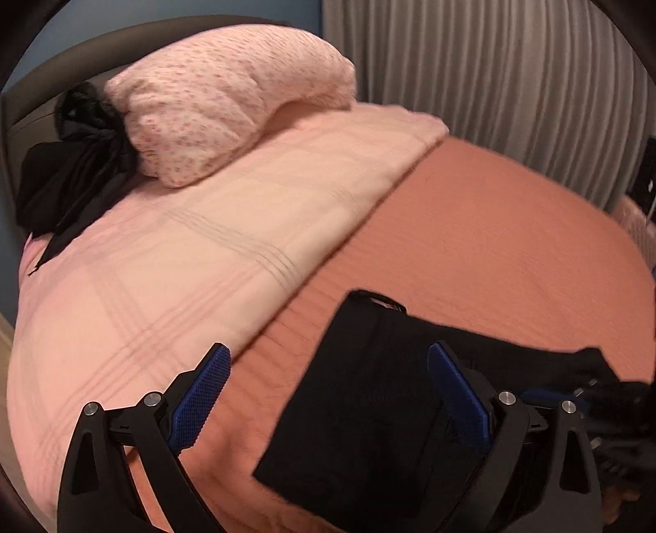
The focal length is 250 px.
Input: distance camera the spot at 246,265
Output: It's about 24.8 centimeters away.
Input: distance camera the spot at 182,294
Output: It's about 21.2 centimeters away.
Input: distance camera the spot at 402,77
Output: It's about 121.4 centimeters away.
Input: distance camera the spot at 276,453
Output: It's about 15.1 centimeters away.
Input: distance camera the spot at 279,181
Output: It's about 37.3 centimeters away.
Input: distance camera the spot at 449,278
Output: It's about 30.0 centimeters away.
